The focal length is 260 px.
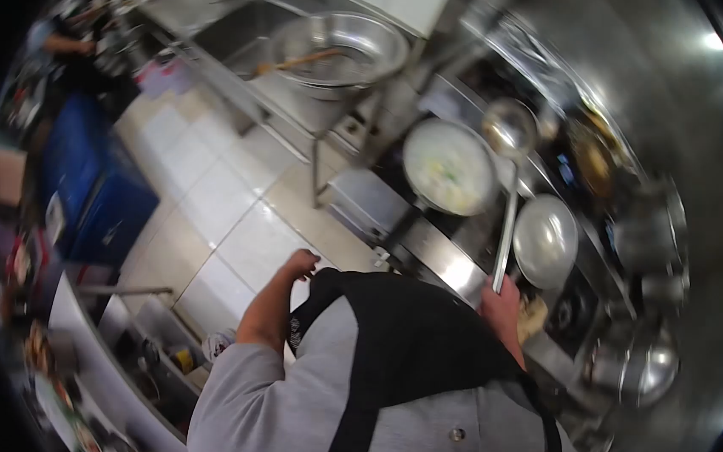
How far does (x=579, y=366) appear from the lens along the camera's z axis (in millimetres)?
707

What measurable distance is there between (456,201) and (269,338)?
0.55 meters

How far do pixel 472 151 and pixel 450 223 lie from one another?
0.736 feet

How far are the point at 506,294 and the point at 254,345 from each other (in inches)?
16.89

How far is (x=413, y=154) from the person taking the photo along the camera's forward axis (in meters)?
0.66

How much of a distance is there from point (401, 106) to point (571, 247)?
2.563 ft

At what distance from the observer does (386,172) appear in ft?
2.33

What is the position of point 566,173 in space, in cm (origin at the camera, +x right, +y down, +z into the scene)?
(78.1, -20.3, 76.0)

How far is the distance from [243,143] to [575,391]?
2235mm

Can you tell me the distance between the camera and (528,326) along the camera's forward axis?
66.1cm

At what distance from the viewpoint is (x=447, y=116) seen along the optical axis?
0.82 meters

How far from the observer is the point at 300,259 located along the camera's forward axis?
2.061 feet

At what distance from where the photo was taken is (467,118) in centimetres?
80.4

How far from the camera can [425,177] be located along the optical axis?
0.66m

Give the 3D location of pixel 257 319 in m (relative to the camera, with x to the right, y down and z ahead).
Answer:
(-0.169, 0.150, 0.380)

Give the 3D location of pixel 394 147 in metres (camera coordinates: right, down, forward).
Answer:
(0.093, -0.223, 0.719)

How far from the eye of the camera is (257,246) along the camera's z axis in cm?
127.2
